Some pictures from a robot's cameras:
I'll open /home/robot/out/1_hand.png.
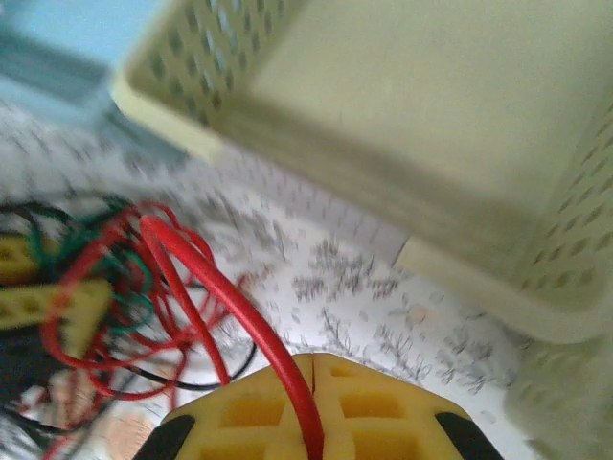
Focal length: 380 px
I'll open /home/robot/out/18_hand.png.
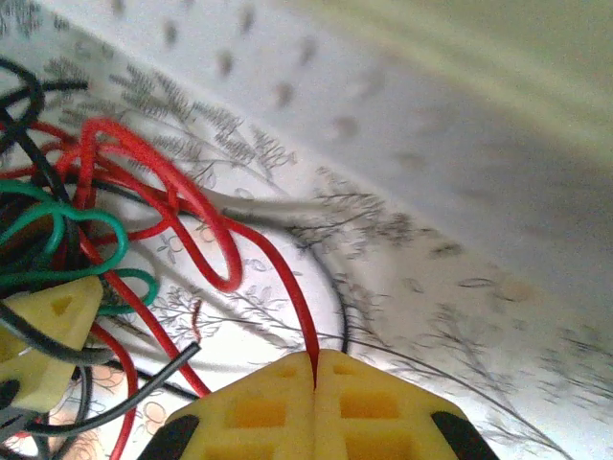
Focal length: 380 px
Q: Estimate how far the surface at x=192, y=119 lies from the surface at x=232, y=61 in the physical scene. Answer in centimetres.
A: 2.3
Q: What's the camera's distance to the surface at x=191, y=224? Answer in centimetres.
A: 12.8
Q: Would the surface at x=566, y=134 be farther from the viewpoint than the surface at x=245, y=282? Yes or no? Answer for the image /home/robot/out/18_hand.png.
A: No
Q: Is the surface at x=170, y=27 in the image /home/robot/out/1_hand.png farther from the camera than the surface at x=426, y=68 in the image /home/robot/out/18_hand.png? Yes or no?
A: Yes
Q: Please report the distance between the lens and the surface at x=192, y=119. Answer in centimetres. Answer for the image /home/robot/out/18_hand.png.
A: 12.4
